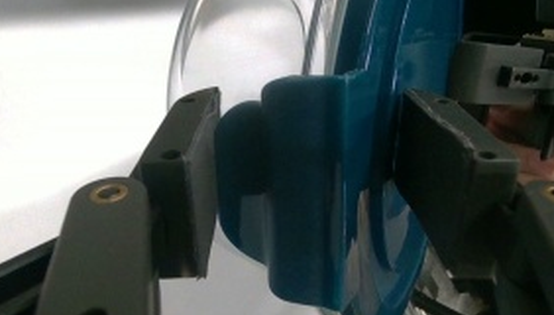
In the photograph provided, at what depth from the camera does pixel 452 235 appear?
3.33 inches

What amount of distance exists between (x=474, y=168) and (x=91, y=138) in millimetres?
190

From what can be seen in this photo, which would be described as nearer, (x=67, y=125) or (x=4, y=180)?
(x=4, y=180)

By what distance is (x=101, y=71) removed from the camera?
23.2cm

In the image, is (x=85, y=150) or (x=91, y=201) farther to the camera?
(x=85, y=150)

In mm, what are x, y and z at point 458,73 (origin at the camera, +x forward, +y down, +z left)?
(169, -34, -73)

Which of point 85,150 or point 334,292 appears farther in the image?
point 85,150

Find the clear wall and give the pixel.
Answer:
(260, 16)

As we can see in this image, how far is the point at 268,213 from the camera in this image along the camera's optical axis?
103 mm

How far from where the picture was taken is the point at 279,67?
11.7 centimetres

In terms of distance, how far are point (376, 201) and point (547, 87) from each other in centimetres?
11.1

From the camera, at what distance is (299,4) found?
11.4 cm

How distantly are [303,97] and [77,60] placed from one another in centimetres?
18.1

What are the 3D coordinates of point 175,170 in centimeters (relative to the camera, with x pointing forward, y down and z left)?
(7.9, 0.2, 1.9)

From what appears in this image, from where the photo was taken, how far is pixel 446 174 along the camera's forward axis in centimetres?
8.8

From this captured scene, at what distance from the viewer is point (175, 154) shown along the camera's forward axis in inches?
3.28

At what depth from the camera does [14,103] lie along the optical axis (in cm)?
19.4

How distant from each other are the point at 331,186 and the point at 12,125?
0.164 meters
